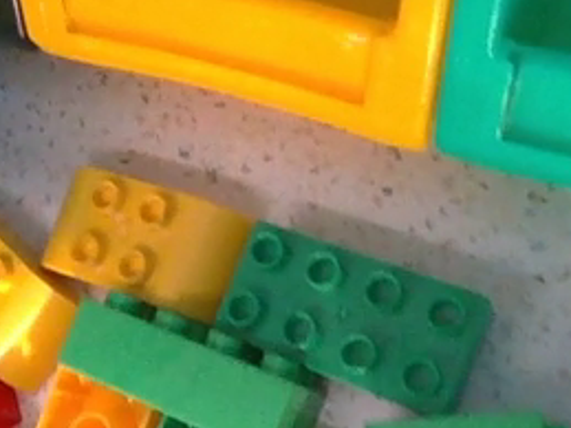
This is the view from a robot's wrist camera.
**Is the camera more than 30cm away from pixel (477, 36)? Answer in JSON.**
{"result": false}

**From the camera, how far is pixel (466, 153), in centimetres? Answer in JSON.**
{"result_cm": 20.6}

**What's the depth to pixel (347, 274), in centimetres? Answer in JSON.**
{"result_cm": 21.8}

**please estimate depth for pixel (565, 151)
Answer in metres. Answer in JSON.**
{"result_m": 0.195}

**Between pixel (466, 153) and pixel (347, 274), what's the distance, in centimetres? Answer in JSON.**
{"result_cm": 4.1}

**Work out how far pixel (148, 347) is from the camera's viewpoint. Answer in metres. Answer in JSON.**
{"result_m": 0.215}

